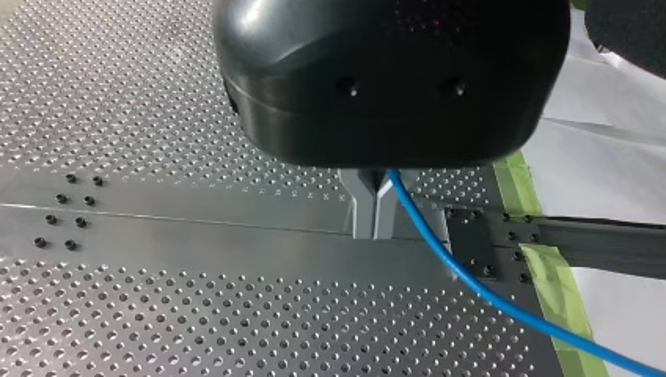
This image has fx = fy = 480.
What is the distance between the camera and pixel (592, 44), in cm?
100.5
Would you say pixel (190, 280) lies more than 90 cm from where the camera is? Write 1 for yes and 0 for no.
0
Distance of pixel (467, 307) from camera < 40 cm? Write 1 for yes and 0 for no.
0
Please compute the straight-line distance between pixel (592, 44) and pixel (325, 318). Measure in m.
0.877
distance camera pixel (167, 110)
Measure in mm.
651
